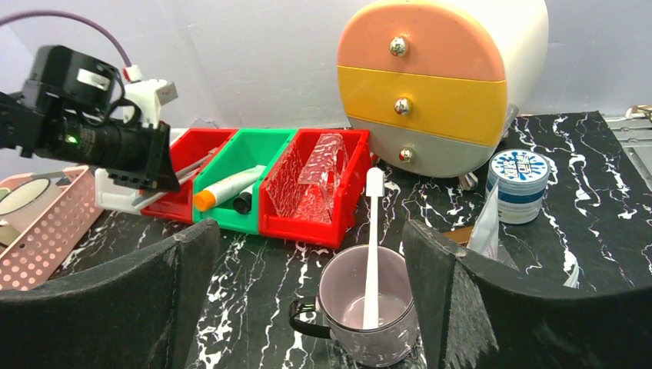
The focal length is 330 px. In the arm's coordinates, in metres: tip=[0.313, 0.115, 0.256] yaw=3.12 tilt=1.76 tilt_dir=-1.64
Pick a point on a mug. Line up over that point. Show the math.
Mug: pixel (384, 338)
Where the gripper would land: below the picture
Gap right in the picture ≈ 0.015 m
Gap up in the picture ≈ 0.029 m
Picture right, in the arm's axes = (cos(yaw), sin(yaw)) = (cos(3.12), sin(3.12)) = (-1.000, 0.022)
Picture up, in the arm's axes = (-sin(yaw), cos(yaw)) = (-0.022, -1.000)
Move = gap right × picture right + gap up × picture up = 0.015 × (-1.000, 0.022) + 0.029 × (-0.022, -1.000) = (-0.016, -0.029) m
Target = tip + move = (0.313, 0.115) + (-0.016, -0.029) = (0.297, 0.086) m
Length of the move = √((-0.016)² + (-0.029)²) = 0.033 m
Lined up before the move (within 0.02 m)? 0.033 ≥ 0.02, so no
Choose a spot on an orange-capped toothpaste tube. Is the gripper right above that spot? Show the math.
Orange-capped toothpaste tube: pixel (227, 188)
Where the gripper would land: below the picture
Gap right in the picture ≈ -0.189 m
Gap up in the picture ≈ 0.293 m
Picture right, in the arm's axes = (cos(yaw), sin(yaw)) = (cos(3.12), sin(3.12)) = (-1.000, 0.022)
Picture up, in the arm's axes = (-sin(yaw), cos(yaw)) = (-0.022, -1.000)
Move = gap right × picture right + gap up × picture up = -0.189 × (-1.000, 0.022) + 0.293 × (-0.022, -1.000) = (0.183, -0.297) m
Target = tip + move = (0.313, 0.115) + (0.183, -0.297) = (0.496, -0.182) m
Length of the move = √(0.183² + (-0.297)²) = 0.349 m
Lined up (within 0.02 m)? 0.349 ≥ 0.02, so no
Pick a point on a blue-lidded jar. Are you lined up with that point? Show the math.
Blue-lidded jar: pixel (519, 184)
Where the gripper would land: below the picture
Gap right in the picture ≈ 0.189 m
Gap up in the picture ≈ 0.182 m
Picture right, in the arm's axes = (cos(yaw), sin(yaw)) = (cos(3.12), sin(3.12)) = (-1.000, 0.022)
Picture up, in the arm's axes = (-sin(yaw), cos(yaw)) = (-0.022, -1.000)
Move = gap right × picture right + gap up × picture up = 0.189 × (-1.000, 0.022) + 0.182 × (-0.022, -1.000) = (-0.193, -0.178) m
Target = tip + move = (0.313, 0.115) + (-0.193, -0.178) = (0.120, -0.063) m
Length of the move = √((-0.193)² + (-0.178)²) = 0.263 m
Lined up (within 0.02 m)? 0.263 ≥ 0.02, so no
